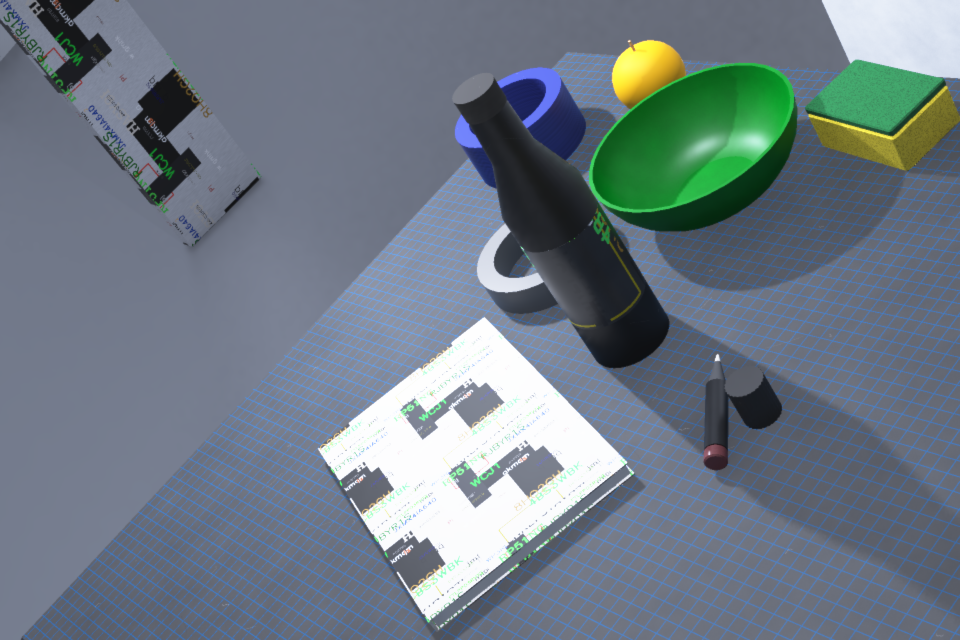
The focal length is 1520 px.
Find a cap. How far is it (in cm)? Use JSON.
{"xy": [753, 397], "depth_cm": 93.3}
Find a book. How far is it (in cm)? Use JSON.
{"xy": [470, 470], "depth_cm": 104.6}
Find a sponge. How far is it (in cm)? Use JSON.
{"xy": [883, 113], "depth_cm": 105.1}
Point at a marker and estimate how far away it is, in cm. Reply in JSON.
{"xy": [716, 419], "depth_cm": 95.4}
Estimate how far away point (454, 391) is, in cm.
112.0
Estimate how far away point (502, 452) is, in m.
1.042
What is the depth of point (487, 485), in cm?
102.5
